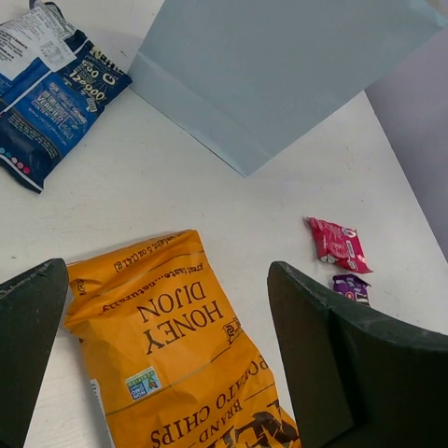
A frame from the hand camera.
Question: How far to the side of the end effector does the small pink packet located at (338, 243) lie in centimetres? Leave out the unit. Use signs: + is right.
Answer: 23.4

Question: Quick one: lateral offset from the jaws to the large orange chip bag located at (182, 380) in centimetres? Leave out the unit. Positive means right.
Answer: 0.8

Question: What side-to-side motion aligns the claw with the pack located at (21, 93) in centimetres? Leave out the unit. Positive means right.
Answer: -14.6

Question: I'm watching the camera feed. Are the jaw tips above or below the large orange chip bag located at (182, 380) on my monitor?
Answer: above

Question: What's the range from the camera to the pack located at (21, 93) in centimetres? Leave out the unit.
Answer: 34.5

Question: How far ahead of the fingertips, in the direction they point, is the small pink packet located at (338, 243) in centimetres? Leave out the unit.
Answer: 23.7

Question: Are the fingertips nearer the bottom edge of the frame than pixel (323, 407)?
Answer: no

